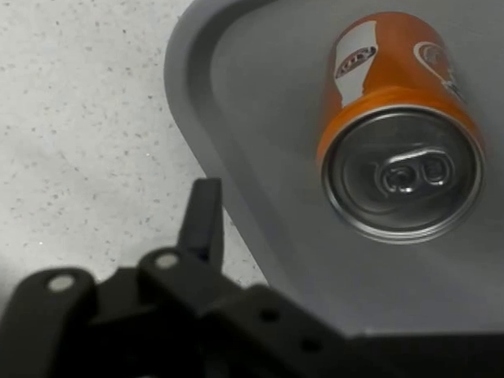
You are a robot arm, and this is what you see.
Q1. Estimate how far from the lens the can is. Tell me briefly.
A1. The can lies at roughly 0.193 meters from the camera.

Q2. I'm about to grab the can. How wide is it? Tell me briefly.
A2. Side to side, the width of the can is about 0.052 meters.

